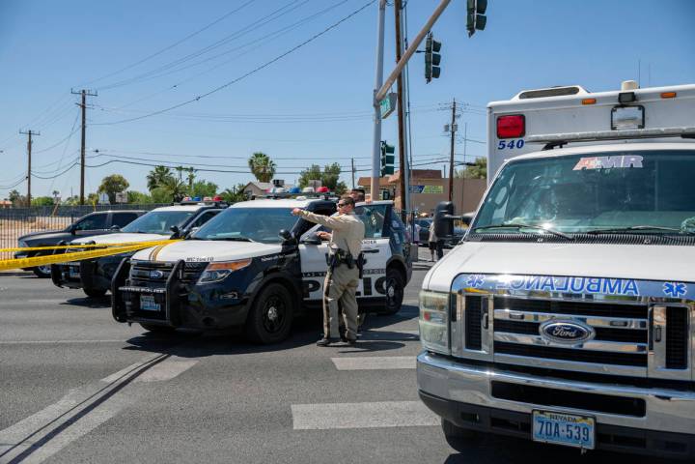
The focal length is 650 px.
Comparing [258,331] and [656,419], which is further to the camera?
[258,331]

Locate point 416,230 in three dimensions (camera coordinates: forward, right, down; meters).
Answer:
(24.58, 2.62, -0.05)

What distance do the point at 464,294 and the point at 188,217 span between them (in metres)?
9.65

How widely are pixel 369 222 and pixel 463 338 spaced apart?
658 centimetres

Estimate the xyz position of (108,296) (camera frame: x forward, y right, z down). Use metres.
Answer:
(13.08, -4.82, 1.30)

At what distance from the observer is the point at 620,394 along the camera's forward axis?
3.46 m

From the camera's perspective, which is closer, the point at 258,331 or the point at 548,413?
the point at 548,413

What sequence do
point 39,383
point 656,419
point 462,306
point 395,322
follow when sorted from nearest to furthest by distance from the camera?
point 656,419, point 462,306, point 39,383, point 395,322

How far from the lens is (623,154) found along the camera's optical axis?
500cm

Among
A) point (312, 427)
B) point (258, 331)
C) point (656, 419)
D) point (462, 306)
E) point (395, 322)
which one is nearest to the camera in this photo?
point (656, 419)

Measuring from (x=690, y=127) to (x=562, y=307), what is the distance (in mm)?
2985

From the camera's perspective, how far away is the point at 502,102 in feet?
22.5

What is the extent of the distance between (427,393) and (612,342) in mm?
1171

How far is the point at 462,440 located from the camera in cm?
477

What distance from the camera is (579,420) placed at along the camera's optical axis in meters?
3.54

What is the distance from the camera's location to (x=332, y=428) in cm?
507

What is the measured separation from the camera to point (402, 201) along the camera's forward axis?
2741 cm

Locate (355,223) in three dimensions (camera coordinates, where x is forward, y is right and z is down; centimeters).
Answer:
(809, 10, -10)

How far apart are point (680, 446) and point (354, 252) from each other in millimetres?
5178

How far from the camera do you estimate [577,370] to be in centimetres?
361

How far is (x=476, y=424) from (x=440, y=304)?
751mm

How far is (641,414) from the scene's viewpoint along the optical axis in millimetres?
3410

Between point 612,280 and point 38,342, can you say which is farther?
point 38,342
